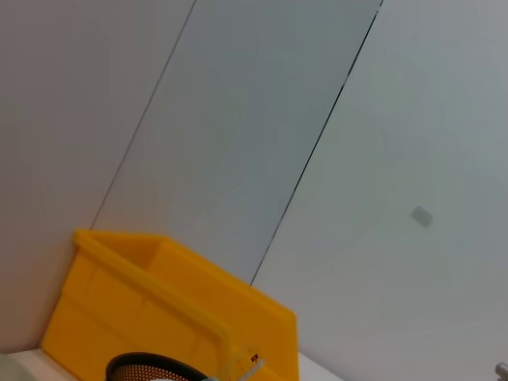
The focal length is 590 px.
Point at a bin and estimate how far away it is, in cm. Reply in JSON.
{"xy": [165, 315], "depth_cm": 50.0}
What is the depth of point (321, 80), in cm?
85.7
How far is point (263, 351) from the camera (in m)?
0.597
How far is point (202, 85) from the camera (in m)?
0.618
